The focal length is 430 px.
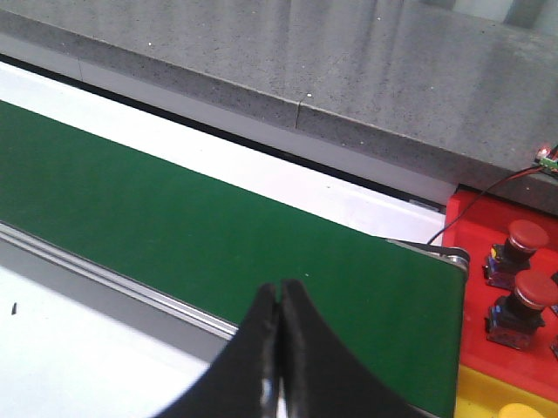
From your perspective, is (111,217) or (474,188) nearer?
(111,217)

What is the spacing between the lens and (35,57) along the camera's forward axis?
677 millimetres

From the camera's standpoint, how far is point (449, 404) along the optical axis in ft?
0.981

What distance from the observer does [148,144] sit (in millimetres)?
594

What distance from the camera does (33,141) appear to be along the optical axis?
1.502 ft

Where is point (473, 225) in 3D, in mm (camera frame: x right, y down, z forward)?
(250, 34, 547)

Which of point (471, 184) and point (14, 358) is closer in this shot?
point (14, 358)

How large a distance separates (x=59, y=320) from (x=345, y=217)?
0.328 meters

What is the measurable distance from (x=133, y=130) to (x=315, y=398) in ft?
1.970

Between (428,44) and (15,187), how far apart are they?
682mm

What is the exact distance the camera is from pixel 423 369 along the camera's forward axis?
31.7cm

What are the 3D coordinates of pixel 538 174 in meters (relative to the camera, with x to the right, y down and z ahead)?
(0.293, -0.027, 0.485)

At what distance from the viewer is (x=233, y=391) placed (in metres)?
0.068

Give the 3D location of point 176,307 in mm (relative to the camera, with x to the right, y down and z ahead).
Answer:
(-78, 85, 337)

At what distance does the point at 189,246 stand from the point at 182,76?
0.300m

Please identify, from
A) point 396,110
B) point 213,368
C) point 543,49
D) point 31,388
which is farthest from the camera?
point 543,49

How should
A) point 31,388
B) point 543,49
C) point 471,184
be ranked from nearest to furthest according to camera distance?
point 31,388 < point 471,184 < point 543,49

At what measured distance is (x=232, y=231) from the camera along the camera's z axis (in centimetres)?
39.5

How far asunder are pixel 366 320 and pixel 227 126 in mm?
371

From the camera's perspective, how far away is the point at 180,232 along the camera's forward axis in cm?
38.7

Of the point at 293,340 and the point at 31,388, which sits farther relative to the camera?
the point at 31,388

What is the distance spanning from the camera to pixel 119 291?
1.163 feet

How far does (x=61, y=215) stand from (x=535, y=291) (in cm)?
42.1
